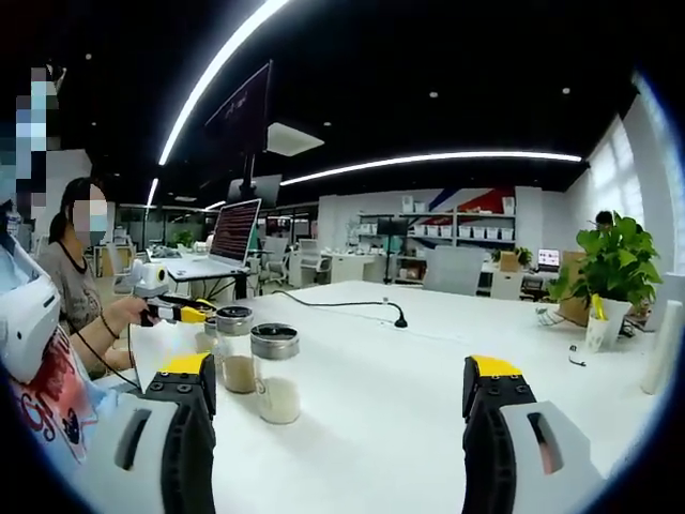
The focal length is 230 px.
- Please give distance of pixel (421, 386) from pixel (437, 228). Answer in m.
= 5.20
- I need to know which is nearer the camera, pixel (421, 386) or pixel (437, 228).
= pixel (421, 386)
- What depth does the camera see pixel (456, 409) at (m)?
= 0.24
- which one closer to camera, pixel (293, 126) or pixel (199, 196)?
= pixel (293, 126)
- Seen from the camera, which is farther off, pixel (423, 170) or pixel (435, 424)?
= pixel (423, 170)
